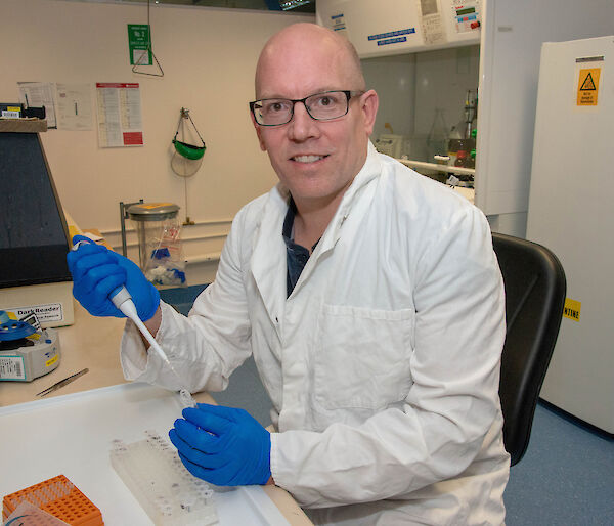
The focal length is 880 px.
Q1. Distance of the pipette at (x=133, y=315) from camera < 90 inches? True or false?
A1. True.

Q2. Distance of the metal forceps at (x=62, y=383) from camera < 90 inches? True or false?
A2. True.

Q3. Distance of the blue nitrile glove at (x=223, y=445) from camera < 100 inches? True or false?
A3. True.

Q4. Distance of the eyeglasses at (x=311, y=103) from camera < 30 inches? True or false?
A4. False.

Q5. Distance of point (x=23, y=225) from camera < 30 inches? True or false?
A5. False.

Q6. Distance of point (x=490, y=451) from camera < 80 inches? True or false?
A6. True.

